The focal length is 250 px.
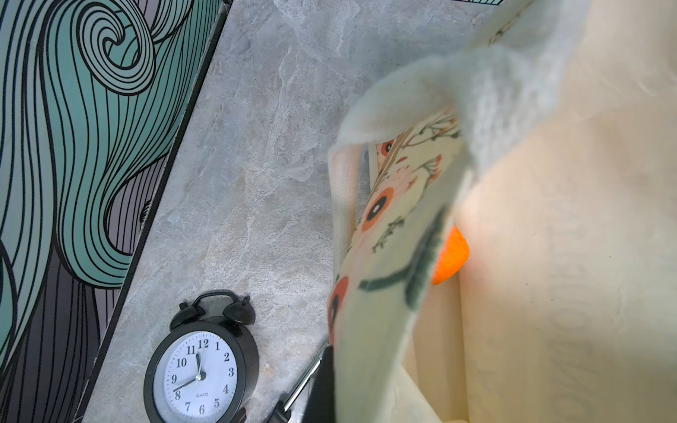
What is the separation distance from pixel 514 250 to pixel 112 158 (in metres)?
0.49

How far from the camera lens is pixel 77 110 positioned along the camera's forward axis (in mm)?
279

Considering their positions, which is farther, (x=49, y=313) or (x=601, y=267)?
(x=49, y=313)

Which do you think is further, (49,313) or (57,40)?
(49,313)

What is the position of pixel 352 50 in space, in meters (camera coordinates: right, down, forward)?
(0.022, -0.243, 0.408)

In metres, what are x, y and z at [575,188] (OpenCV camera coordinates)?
(0.202, -0.019, 0.216)

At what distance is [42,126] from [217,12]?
38.0 cm

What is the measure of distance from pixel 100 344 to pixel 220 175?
0.895ft

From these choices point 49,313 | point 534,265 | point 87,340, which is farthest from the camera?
point 87,340

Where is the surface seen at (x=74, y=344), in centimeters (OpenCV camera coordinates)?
(-33.3, 15.7, 30.8)

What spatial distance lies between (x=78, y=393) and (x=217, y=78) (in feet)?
1.48

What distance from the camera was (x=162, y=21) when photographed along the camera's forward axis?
37.4 cm

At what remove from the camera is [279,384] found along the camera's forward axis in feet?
0.92

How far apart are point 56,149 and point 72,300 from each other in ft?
0.56

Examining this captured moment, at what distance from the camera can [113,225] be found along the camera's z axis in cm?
34.1

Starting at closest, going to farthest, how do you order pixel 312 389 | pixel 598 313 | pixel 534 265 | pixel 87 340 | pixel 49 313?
pixel 312 389, pixel 598 313, pixel 534 265, pixel 49 313, pixel 87 340

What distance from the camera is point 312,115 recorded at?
37.6cm

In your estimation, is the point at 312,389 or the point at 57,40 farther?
the point at 57,40

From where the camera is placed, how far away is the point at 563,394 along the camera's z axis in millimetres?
205

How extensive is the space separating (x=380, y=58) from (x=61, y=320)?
539 mm

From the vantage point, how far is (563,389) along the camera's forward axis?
205mm

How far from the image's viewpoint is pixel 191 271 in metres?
0.32

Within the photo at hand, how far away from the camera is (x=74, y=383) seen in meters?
0.31
